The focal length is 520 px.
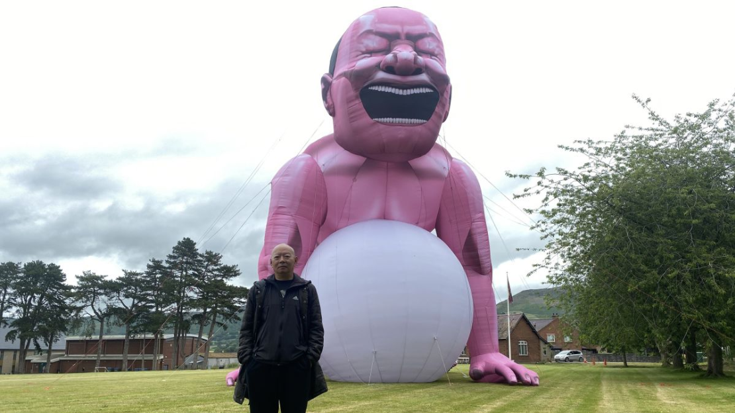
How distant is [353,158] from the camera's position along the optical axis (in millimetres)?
9836

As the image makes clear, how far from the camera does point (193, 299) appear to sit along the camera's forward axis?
116ft

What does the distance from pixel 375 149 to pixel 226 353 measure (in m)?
58.8

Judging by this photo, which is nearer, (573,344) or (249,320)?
(249,320)

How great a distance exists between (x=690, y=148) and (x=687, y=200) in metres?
2.10

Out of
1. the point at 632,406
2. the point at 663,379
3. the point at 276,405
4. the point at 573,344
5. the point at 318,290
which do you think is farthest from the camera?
the point at 573,344

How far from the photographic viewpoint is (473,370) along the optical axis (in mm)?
9758

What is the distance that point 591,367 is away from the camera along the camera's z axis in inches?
1005

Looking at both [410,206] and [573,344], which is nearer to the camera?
[410,206]

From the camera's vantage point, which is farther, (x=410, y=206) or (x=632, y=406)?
(x=410, y=206)

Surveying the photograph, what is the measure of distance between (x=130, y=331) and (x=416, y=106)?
109ft

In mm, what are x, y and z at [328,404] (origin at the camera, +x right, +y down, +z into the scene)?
(-459, 2311, 6098)

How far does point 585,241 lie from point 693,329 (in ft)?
11.6

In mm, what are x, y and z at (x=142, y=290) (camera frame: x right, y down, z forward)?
(-15486, 5753, 35938)

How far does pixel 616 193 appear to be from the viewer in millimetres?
12133

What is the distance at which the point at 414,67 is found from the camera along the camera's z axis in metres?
8.78

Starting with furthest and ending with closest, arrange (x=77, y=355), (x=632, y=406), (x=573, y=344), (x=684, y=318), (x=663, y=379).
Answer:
(x=573, y=344) → (x=77, y=355) → (x=663, y=379) → (x=684, y=318) → (x=632, y=406)

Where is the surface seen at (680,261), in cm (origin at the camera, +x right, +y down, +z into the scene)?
(674, 118, 1127)

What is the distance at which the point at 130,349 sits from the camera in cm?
4338

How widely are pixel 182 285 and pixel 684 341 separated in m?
29.5

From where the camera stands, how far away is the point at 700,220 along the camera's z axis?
36.5ft

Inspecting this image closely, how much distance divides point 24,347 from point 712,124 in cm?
4341

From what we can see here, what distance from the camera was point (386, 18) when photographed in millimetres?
9445
